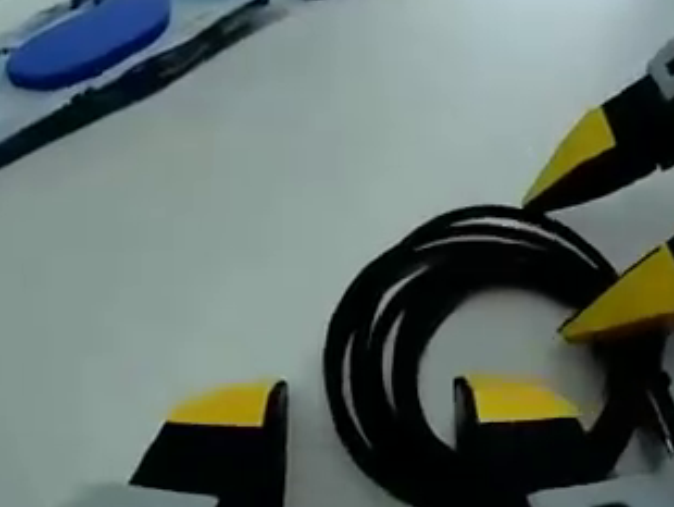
- The spot at (101, 218): how much farther than the spot at (16, 410) in cm?
= 4.3
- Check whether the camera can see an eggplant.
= No.
- If I drew a straight line from the blue disc at (79, 44) to the spot at (559, 392), how long would it be in cm?
= 27.9
- Is a white table visible?
= Yes.
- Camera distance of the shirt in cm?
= Not in this picture.
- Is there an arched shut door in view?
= No.
